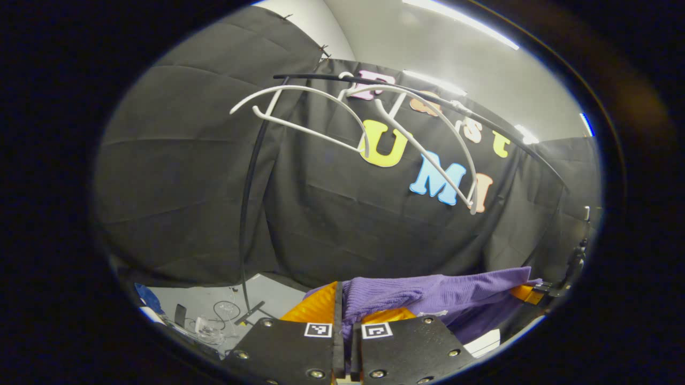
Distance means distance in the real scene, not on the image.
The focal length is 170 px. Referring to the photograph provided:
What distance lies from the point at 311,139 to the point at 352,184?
0.434 meters

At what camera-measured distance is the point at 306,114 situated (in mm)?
1053

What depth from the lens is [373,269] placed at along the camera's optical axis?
1.160 metres

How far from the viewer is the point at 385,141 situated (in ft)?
3.675

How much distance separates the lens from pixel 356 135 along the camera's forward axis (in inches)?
44.39

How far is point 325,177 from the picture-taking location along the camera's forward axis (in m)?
1.106

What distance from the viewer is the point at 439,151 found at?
1.075 m

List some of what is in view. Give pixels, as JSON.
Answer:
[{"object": "purple sweater", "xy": [444, 294]}]

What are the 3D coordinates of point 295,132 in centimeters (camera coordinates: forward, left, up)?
(105.2, 32.7, 47.8)

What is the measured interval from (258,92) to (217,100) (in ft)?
0.876

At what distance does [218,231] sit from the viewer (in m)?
0.823

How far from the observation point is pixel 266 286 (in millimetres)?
1061

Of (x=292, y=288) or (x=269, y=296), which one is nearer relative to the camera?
(x=269, y=296)

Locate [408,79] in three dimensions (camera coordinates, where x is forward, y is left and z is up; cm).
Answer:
(99.8, -52.2, 104.6)

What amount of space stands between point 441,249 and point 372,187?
76.7 cm

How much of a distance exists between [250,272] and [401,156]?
59.97 inches
